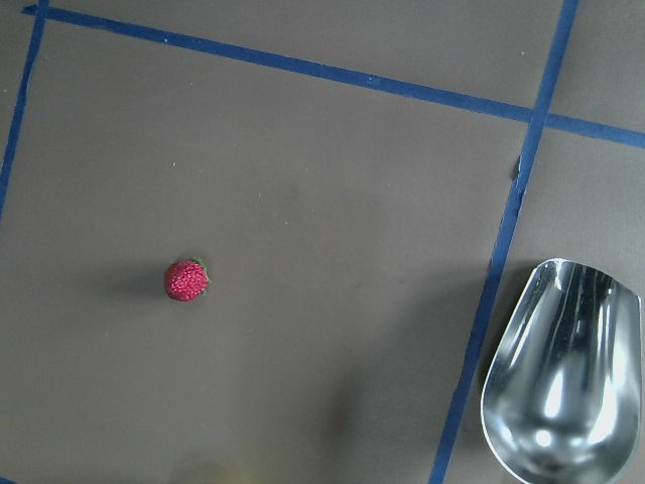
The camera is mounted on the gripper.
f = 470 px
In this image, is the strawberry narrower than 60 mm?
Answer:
yes
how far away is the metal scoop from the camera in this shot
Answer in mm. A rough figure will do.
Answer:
314
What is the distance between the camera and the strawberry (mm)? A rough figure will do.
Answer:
349
